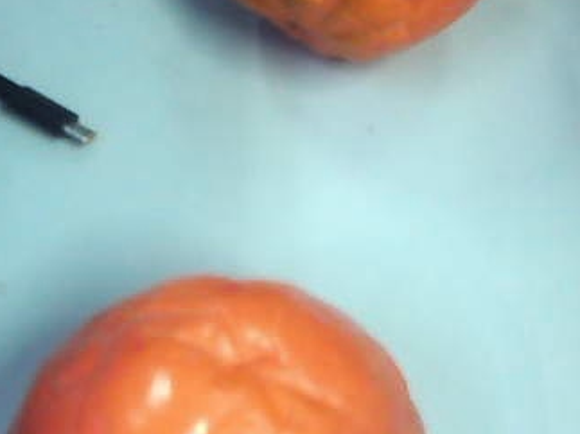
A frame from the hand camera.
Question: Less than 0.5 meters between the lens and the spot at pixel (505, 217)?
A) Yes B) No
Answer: A

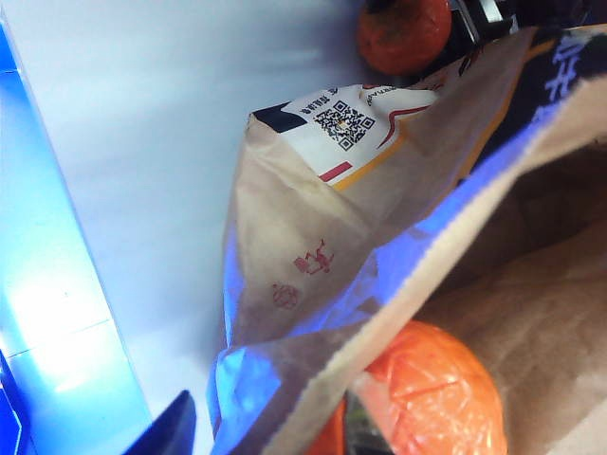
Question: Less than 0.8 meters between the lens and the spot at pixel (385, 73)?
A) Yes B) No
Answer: A

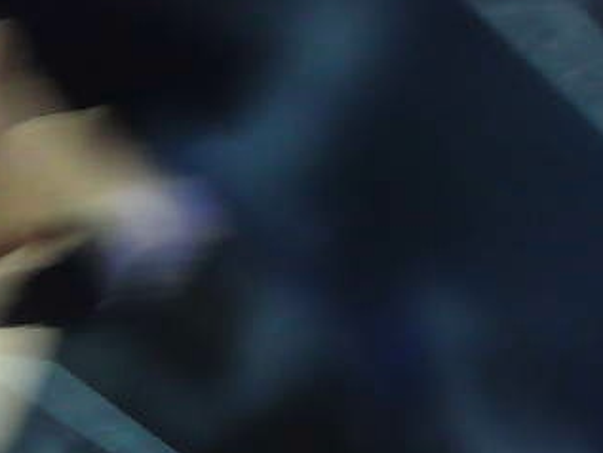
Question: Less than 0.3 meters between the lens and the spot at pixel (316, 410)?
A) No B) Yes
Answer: A

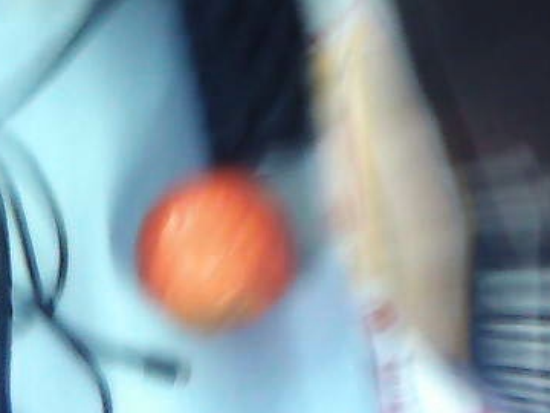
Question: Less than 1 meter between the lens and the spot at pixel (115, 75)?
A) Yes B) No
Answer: A

